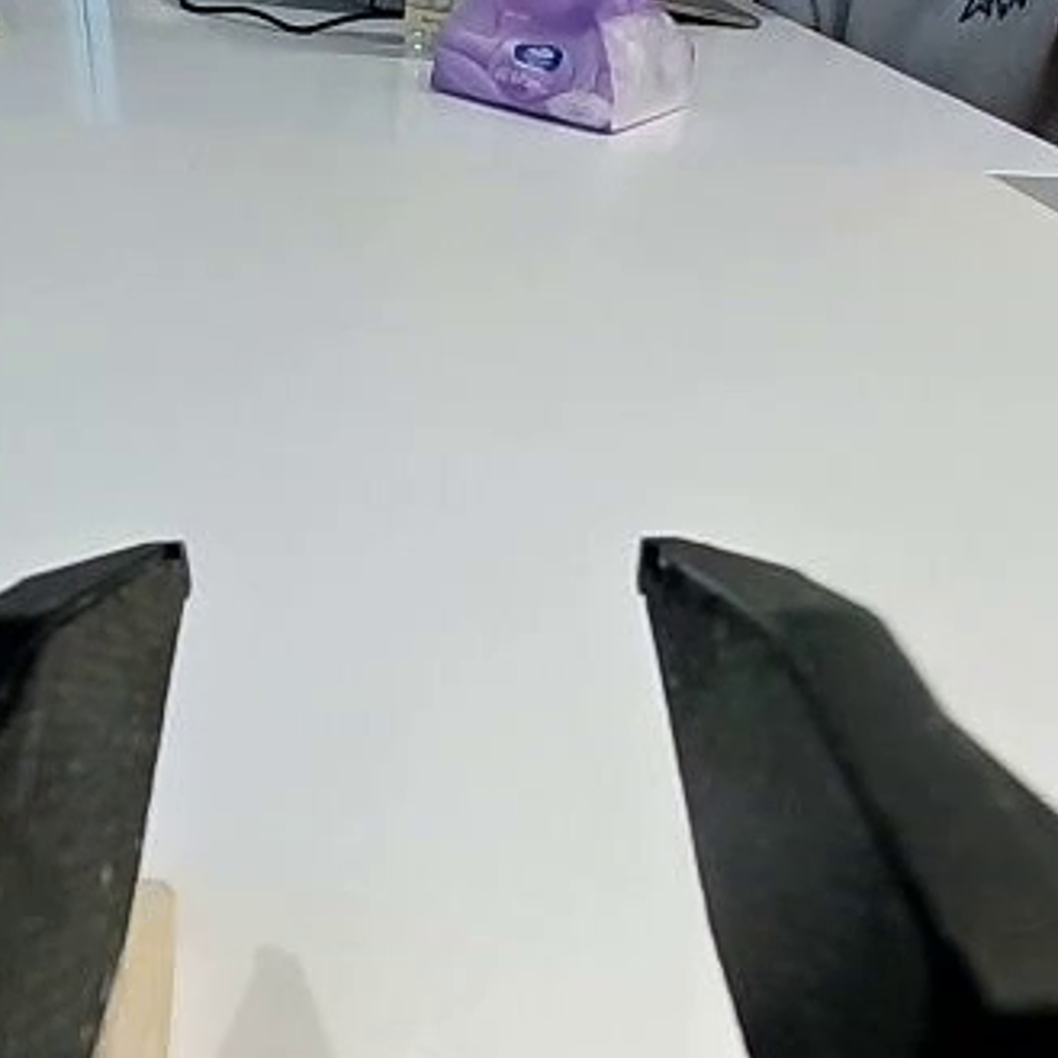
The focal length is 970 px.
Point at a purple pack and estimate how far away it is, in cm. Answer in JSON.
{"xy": [554, 36], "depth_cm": 52.1}
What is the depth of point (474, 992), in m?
0.144
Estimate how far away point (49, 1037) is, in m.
0.070
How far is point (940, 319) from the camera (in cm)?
36.8
